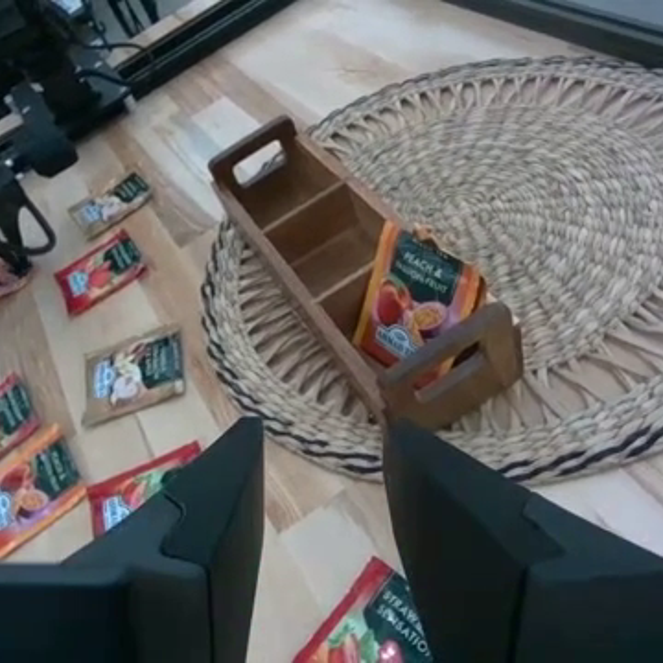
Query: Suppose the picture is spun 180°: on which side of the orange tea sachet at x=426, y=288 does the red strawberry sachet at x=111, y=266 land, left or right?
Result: Right.
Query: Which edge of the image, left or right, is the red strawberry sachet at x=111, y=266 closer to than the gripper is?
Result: Left.
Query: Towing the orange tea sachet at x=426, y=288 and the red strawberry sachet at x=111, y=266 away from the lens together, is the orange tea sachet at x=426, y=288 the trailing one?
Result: Yes.
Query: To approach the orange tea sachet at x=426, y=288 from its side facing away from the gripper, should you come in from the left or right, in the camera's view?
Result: Right.
